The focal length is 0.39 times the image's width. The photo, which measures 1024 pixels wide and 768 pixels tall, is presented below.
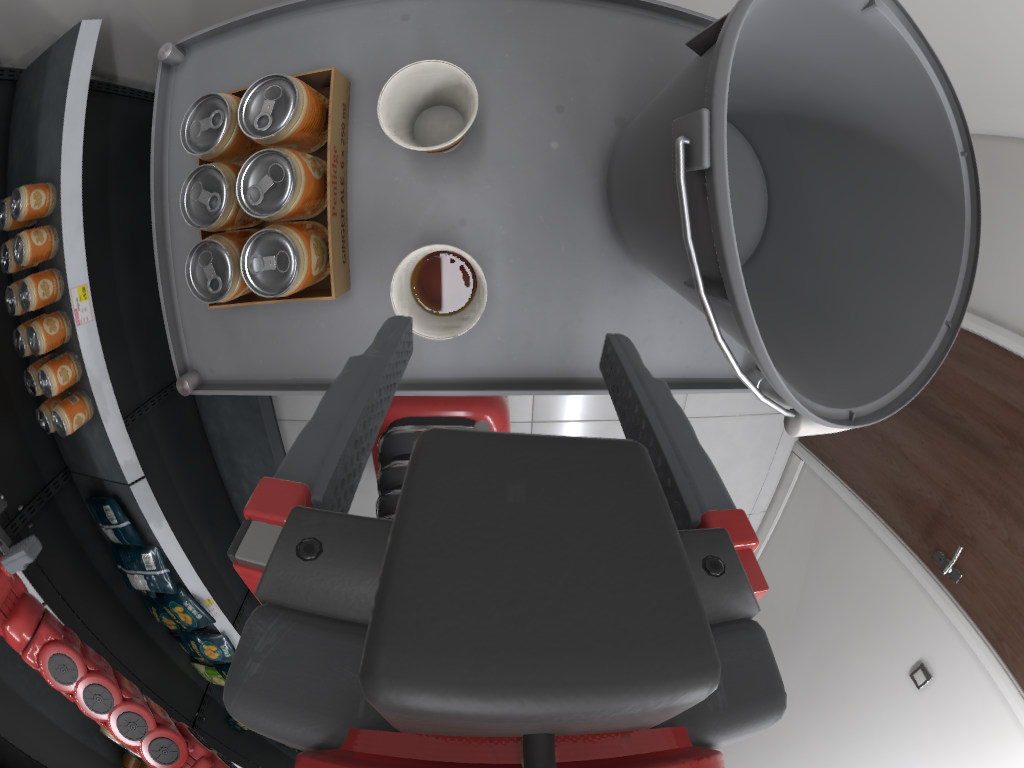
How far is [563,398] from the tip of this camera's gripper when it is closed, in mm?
1257

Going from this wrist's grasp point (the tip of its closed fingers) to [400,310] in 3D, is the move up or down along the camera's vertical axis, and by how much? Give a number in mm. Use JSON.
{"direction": "up", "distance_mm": 41}

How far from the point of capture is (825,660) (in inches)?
43.82

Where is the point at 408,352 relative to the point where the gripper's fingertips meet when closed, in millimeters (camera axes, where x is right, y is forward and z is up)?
(-40, -12, -5)

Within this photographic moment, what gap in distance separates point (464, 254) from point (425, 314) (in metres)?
0.076

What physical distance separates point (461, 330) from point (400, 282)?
0.065 metres

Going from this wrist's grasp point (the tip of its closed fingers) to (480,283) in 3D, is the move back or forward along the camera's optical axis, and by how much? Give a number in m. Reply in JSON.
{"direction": "forward", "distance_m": 0.152}

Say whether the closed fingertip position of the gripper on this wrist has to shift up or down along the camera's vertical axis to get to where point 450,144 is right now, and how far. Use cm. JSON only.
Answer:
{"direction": "up", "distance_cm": 17.4}

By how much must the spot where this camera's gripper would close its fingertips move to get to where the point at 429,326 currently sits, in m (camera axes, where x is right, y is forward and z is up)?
(-0.068, 0.163, 0.031)

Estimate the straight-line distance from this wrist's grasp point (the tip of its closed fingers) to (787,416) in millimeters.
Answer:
176

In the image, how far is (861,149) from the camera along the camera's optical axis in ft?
0.695

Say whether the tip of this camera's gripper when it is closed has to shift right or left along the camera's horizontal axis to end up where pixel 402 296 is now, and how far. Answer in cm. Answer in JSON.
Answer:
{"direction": "left", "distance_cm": 9.0}

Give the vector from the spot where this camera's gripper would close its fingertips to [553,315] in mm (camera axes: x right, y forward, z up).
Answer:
(45, 246, 54)

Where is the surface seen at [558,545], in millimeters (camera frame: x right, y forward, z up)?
(4, 36, -16)

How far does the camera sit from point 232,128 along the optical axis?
233mm

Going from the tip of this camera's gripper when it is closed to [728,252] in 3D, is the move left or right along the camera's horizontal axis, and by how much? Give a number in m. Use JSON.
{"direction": "right", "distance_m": 0.089}

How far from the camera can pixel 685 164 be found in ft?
0.456

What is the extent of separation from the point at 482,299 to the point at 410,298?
0.237 feet

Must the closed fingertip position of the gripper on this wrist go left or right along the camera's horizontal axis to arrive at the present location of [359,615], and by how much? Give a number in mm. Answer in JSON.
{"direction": "left", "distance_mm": 20}

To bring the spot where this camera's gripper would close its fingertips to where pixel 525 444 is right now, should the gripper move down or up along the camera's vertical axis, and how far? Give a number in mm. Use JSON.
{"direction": "down", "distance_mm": 25}
